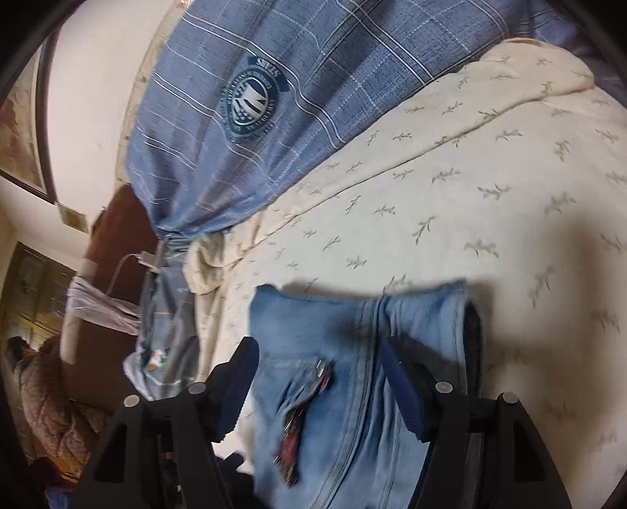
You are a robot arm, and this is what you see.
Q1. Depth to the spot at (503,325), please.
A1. About 10.7 cm.

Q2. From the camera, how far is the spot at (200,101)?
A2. About 32.0 cm.

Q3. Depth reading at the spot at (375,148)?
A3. About 24.5 cm.

